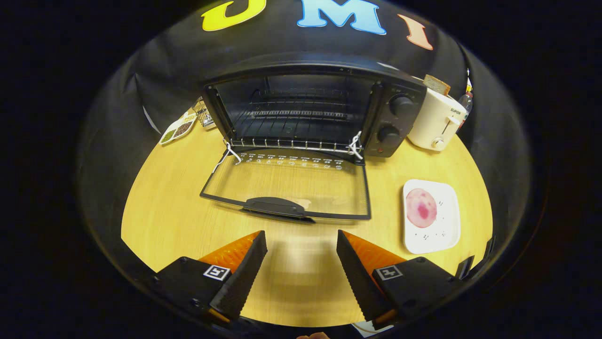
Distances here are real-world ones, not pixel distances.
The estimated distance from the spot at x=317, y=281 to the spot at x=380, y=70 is 32.5 centimetres.
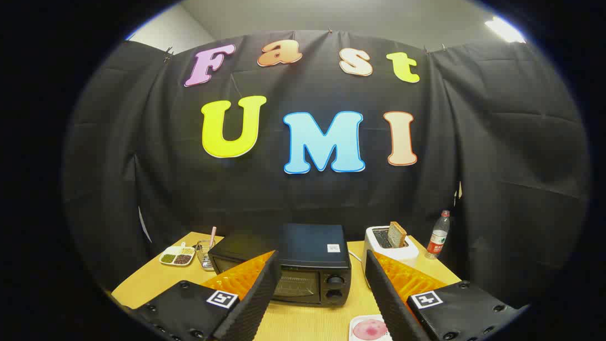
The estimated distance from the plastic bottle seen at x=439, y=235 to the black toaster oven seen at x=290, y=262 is 54.4 centimetres.
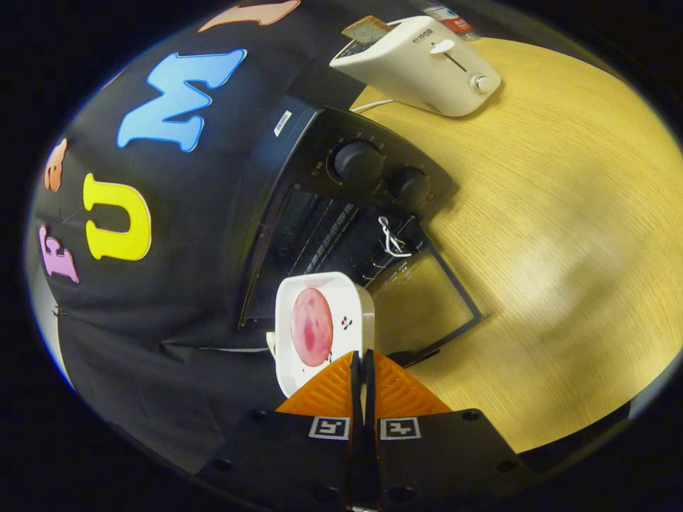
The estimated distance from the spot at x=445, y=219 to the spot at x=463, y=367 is 20.1 centimetres.
